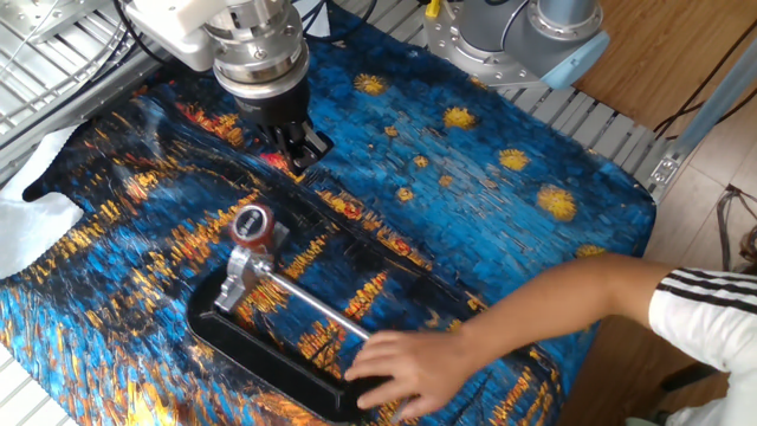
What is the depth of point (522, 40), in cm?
89.2
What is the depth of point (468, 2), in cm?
94.2
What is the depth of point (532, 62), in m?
0.897
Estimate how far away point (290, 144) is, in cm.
59.2
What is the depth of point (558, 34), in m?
0.823
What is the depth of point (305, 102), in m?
0.535
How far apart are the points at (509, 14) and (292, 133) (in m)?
0.514
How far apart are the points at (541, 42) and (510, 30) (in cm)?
7.1
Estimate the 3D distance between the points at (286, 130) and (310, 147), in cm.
2.9
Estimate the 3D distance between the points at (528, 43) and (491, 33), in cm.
8.1
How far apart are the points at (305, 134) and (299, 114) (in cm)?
2.6
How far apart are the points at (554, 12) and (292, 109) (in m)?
0.478
